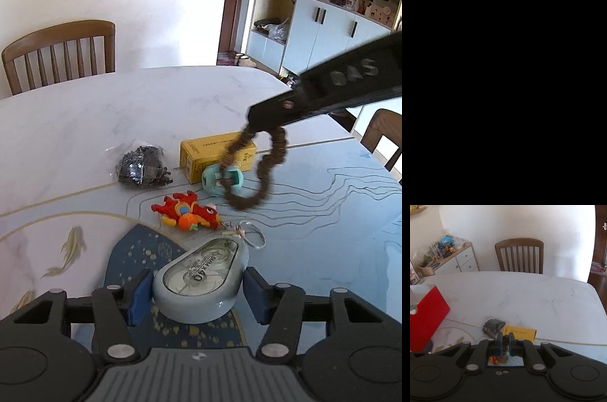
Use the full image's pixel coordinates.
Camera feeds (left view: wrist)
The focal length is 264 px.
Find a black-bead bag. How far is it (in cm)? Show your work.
Position in the image: (141, 167)
Edge pixels: (117, 177), (164, 161)
Span in pixels = √((164 - 117)² + (177 - 161)²) = 50 px
Actual span ≈ 4.7 cm
Distance from the camera = focal length × actual span / span in pixels = 264 × 4.7 / 50 = 24.8 cm
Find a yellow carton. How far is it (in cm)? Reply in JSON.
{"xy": [201, 153], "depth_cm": 23.5}
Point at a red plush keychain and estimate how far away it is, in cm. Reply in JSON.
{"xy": [187, 212], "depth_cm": 21.3}
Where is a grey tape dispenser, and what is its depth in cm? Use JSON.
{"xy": [201, 279], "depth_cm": 14.0}
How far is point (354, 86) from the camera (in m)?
0.073
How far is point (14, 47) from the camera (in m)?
0.629
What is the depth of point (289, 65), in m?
2.145
